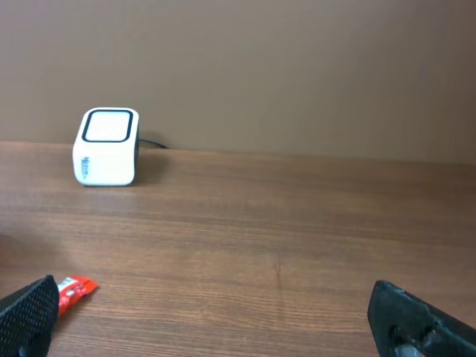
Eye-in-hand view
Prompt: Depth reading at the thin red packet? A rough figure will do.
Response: 31 cm

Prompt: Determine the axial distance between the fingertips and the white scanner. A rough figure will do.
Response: 38 cm

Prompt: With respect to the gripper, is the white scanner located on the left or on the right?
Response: Left

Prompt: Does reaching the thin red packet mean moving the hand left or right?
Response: Left

